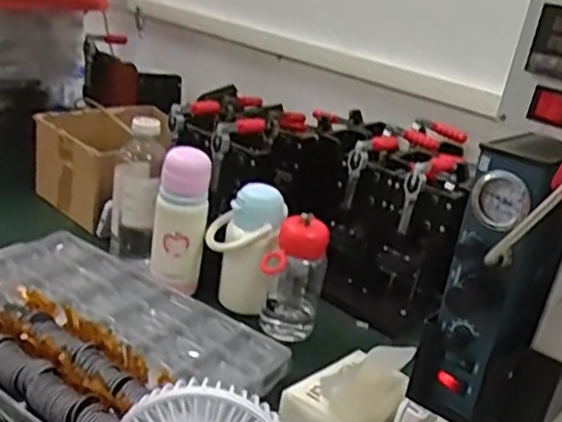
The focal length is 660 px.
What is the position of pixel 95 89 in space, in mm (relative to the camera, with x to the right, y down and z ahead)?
(-400, -260, 1413)

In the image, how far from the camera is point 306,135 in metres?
1.183

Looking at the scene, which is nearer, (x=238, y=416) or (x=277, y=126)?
(x=238, y=416)

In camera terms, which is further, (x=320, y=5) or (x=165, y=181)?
(x=320, y=5)

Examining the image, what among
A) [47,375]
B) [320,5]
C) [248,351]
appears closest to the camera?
[47,375]

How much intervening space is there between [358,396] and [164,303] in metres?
0.349

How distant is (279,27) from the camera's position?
1.499 metres

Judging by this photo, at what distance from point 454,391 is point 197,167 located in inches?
19.17

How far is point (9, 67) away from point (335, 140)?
72.1 cm

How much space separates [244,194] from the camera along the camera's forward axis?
92.0 cm

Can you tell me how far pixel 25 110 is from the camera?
5.226 feet

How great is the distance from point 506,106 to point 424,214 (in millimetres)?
457

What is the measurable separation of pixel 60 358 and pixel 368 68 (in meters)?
1.073

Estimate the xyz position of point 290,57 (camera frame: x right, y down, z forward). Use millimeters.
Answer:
(21, -352, 1537)

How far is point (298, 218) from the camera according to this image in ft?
2.919

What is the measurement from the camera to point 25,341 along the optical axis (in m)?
0.725

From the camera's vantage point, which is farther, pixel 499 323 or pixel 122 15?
pixel 122 15

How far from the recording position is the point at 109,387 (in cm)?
67.5

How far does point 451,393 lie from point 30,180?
1.010 metres

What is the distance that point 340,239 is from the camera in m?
1.047

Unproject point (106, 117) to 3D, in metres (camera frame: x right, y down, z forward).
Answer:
(-0.349, -0.186, 1.307)

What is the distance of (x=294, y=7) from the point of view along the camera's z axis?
1481 millimetres

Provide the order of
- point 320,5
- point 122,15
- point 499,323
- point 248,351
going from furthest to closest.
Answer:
point 122,15, point 320,5, point 248,351, point 499,323
